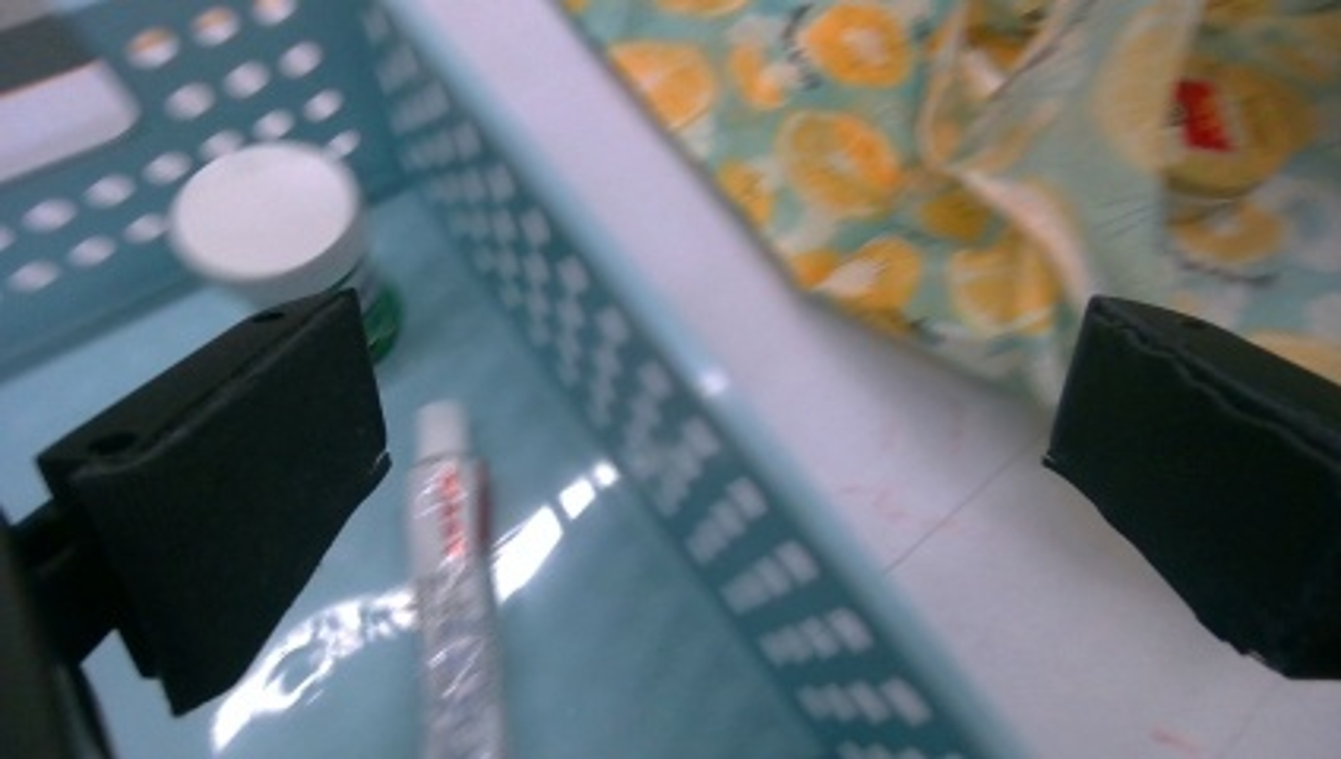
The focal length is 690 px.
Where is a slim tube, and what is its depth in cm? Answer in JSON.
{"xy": [450, 602], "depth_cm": 16.2}
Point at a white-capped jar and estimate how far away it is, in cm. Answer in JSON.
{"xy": [270, 226], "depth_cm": 16.1}
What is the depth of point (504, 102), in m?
0.256
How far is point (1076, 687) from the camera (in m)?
0.192
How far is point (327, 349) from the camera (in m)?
0.073
